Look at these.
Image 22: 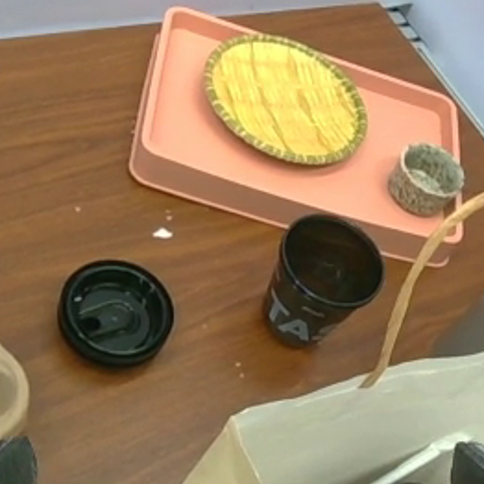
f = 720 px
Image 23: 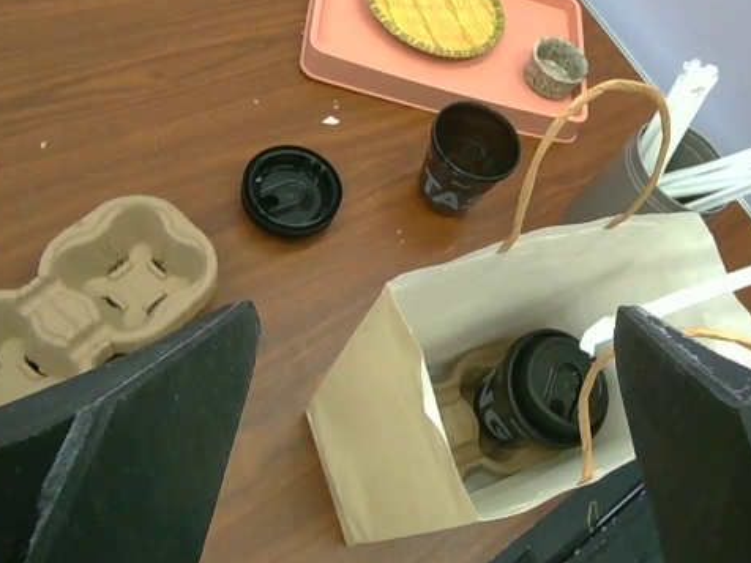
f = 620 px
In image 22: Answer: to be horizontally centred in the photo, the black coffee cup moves left.
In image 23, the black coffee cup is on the right.
